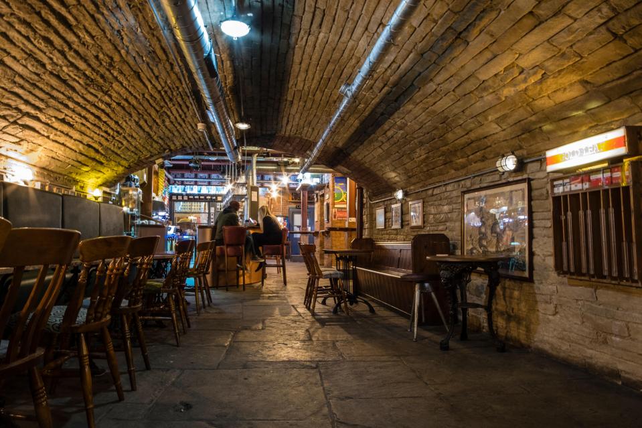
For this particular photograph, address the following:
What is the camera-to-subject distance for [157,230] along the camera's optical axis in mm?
7328

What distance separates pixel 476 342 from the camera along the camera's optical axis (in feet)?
13.3

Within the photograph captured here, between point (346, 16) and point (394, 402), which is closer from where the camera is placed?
point (394, 402)

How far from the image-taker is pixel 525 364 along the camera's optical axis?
3.33m

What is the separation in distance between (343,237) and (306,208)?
656cm

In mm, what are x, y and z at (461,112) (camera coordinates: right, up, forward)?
(1584, 1139, 4383)

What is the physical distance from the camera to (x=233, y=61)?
4.97 metres

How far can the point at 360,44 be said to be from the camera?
419 centimetres

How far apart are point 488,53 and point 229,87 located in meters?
3.70

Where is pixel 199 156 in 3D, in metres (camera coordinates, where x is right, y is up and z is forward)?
(-4.44, 2.11, 14.27)

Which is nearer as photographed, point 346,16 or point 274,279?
point 346,16

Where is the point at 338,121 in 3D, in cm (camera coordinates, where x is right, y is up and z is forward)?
(27, 145, 612)

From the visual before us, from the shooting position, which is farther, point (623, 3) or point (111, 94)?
point (111, 94)

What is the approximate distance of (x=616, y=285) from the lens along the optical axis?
299cm

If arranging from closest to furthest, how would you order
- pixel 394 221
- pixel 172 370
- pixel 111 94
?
pixel 172 370
pixel 111 94
pixel 394 221

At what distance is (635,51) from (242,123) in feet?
19.7

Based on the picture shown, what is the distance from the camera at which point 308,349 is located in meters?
3.65

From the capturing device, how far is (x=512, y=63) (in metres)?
3.33

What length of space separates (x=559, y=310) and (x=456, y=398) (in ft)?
5.38

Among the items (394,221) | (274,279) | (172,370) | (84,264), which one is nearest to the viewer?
(84,264)

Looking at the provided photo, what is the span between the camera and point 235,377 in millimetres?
2842

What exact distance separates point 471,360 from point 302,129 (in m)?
5.33

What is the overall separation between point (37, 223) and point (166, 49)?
8.78 ft
